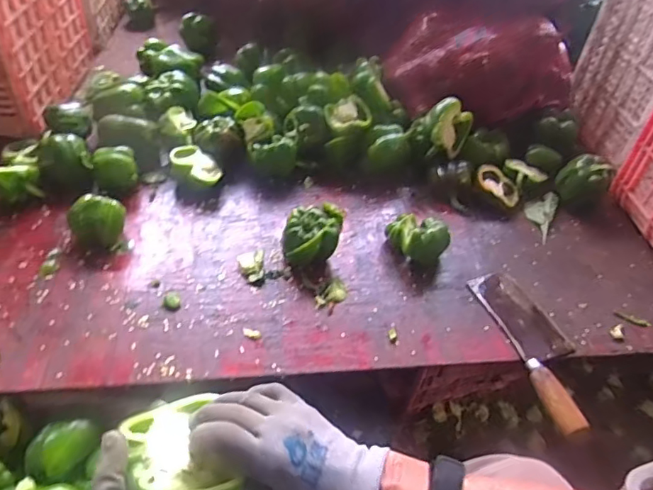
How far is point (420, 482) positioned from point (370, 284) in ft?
1.360

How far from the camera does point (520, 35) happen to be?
3.303 feet

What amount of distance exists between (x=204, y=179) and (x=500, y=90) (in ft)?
1.863

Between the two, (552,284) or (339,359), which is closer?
(339,359)

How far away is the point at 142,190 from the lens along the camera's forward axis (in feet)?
2.956

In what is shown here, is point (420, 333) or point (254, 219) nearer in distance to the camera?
point (420, 333)

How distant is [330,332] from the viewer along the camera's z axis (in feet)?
2.364

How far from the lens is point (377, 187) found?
99.9cm

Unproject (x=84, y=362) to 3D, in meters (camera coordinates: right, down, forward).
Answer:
(-0.301, 0.144, 0.643)

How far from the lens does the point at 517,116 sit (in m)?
1.017

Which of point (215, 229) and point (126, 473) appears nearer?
point (126, 473)

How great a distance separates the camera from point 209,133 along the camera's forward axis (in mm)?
926

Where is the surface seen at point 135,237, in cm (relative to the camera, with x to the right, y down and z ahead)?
(-29.7, -1.1, 80.6)

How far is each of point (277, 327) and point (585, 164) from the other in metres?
0.612

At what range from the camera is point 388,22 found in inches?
50.28

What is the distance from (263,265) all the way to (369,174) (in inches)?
12.25

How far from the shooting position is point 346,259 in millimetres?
817

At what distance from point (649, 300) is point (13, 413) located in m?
0.898

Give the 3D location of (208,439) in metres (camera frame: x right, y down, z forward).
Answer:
(-0.084, 0.137, 0.372)

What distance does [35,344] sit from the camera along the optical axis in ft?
2.144

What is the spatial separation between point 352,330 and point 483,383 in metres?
0.440

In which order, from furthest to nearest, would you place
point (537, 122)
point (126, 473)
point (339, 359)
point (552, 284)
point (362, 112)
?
point (537, 122) > point (362, 112) > point (552, 284) > point (339, 359) > point (126, 473)

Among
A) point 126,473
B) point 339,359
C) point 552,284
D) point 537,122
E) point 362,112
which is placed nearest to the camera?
point 126,473
